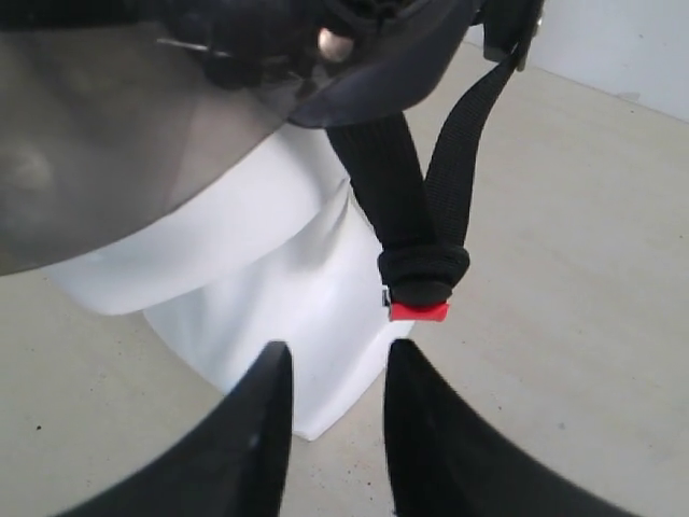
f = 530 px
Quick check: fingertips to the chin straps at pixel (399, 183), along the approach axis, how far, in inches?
2 inches.
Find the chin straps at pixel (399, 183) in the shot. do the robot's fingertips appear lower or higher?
Lower.
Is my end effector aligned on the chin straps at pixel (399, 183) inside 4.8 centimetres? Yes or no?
Yes.
